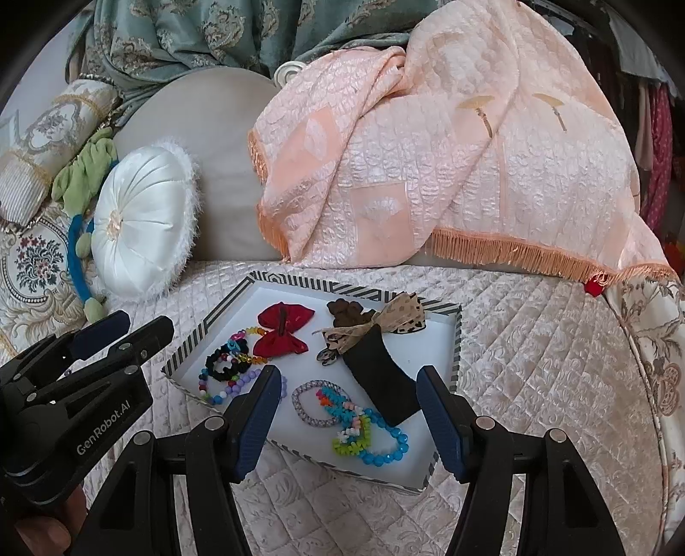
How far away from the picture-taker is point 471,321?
341mm

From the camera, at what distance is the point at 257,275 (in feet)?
1.404

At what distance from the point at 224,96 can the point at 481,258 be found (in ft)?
2.082

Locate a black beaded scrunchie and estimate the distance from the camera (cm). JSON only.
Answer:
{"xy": [223, 364], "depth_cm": 31.4}

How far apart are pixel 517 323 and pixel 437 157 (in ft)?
0.894

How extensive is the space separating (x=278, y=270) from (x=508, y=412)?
45.2 centimetres

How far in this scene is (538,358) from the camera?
272 millimetres

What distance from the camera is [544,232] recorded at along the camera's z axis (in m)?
0.344

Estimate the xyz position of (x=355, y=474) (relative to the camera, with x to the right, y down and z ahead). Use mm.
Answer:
(8, 138, 181)

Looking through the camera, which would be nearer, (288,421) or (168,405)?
(288,421)

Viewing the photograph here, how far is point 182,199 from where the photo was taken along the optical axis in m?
0.430

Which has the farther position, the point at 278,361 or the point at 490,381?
the point at 278,361

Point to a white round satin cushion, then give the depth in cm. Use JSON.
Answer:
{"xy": [141, 231], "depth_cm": 40.4}

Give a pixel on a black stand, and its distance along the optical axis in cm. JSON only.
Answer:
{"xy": [383, 377], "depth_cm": 25.5}

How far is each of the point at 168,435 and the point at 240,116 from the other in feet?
1.913

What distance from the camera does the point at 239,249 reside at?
573 millimetres

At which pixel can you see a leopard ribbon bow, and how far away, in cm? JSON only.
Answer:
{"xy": [361, 329], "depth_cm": 30.0}

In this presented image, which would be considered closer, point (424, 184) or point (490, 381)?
point (490, 381)

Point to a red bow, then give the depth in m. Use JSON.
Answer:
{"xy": [281, 329], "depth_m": 0.328}

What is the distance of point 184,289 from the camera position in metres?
0.487

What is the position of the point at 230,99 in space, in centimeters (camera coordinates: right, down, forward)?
(-25.1, -44.8, 41.0)

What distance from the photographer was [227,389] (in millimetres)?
284

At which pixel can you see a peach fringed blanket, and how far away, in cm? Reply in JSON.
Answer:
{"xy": [450, 163], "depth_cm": 32.8}
